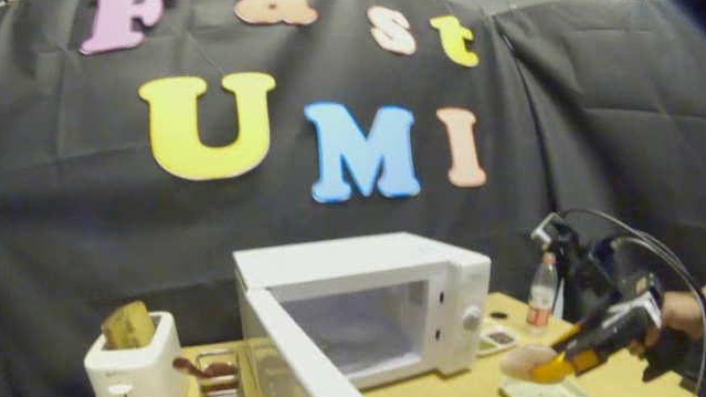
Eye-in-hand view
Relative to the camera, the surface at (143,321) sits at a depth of 48 centimeters.
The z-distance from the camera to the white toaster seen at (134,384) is 37 centimeters.
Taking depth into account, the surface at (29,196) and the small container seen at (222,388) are 68 centimeters apart.
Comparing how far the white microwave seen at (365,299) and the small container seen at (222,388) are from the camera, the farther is the white microwave.
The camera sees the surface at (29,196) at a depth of 57 centimeters.
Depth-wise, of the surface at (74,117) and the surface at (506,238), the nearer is the surface at (74,117).
